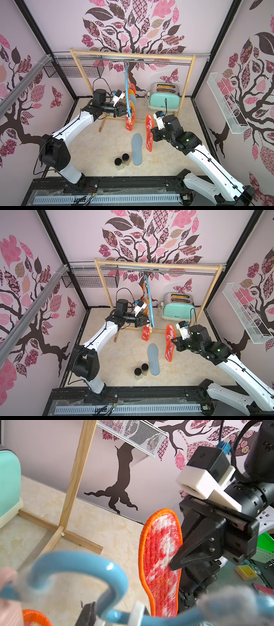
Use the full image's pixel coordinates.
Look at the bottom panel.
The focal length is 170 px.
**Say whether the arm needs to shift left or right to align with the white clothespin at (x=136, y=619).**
Right.

